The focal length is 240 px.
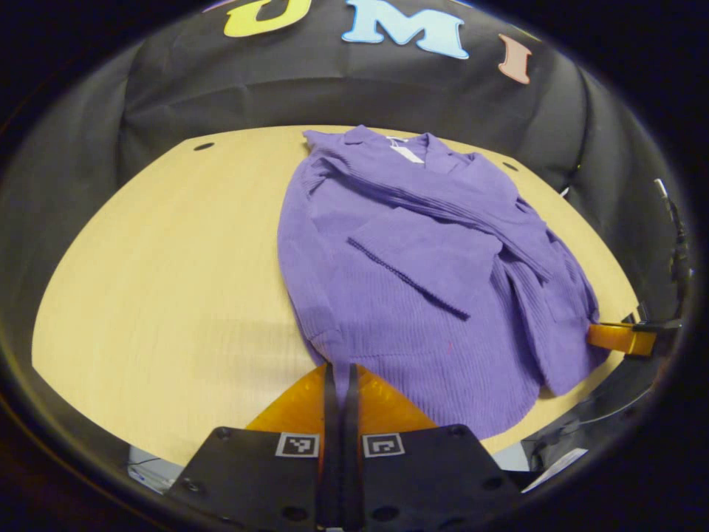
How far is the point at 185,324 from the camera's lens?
165 mm

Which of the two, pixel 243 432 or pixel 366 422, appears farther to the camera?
pixel 366 422

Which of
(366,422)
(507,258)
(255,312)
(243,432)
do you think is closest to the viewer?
(243,432)

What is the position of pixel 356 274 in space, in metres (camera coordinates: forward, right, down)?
(0.212, 0.002, 0.009)

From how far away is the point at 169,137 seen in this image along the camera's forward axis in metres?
0.558

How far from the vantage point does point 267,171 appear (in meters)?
0.362

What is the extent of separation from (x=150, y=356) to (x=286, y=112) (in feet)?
2.622

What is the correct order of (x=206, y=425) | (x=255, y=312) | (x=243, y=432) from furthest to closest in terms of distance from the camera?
(x=255, y=312)
(x=206, y=425)
(x=243, y=432)

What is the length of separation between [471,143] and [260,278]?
2.900 ft

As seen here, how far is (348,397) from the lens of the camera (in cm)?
10.1

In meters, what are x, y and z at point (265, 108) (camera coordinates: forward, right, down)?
(0.565, -0.277, -0.587)

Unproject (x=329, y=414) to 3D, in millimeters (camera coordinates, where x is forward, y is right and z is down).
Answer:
(84, -10, 73)

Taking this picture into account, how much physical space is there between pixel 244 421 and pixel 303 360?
7.3 centimetres

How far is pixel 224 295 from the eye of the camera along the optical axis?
19.3 cm

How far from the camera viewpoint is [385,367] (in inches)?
6.13

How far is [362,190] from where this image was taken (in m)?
0.317

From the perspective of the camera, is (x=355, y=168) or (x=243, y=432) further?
(x=355, y=168)

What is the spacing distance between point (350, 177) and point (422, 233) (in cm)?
14.0

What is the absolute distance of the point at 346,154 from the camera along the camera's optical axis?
1.153ft

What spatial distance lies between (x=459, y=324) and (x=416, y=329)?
1.60 inches

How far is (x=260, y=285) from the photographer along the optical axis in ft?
0.672

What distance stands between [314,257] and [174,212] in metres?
0.251

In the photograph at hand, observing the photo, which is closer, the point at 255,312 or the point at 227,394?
the point at 227,394
